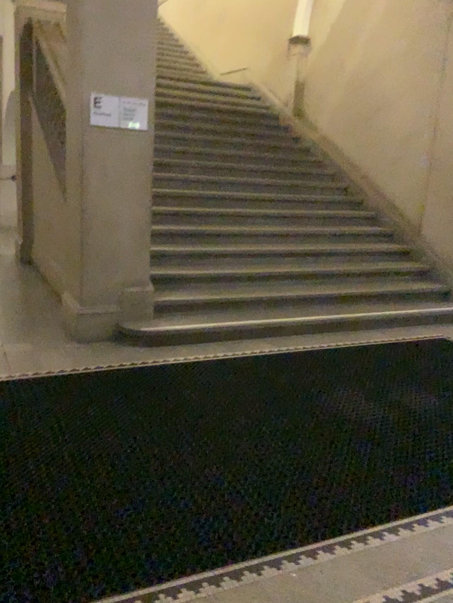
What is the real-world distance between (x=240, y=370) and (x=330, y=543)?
189 cm

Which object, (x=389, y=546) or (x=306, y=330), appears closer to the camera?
(x=389, y=546)

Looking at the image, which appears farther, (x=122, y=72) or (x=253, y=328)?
(x=253, y=328)

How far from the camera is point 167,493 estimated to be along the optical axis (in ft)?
8.07

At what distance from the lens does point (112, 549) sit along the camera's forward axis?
6.82 feet

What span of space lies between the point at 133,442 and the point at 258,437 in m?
0.66

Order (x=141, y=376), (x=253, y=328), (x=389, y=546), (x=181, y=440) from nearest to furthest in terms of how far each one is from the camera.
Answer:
(x=389, y=546), (x=181, y=440), (x=141, y=376), (x=253, y=328)

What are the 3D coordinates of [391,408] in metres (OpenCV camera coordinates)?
(1.02, 0.66, 3.51)

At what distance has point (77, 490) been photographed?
95.3 inches

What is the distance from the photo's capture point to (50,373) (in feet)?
12.2

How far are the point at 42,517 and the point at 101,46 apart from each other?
10.3 feet

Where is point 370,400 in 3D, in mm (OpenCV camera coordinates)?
(916, 629, 3622)

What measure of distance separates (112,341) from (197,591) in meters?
2.72

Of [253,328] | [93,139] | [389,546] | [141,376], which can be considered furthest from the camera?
[253,328]

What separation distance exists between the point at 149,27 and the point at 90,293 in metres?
2.01

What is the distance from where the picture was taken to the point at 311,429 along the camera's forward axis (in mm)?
3166

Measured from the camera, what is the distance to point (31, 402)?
128 inches

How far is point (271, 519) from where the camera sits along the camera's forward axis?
2319 millimetres

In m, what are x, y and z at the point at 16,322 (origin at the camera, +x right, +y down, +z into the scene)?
(-1.76, 0.18, 4.69)

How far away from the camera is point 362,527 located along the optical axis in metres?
2.32

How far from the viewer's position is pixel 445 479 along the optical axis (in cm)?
272

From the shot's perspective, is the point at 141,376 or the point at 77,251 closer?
the point at 141,376

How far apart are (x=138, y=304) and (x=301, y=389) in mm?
1712
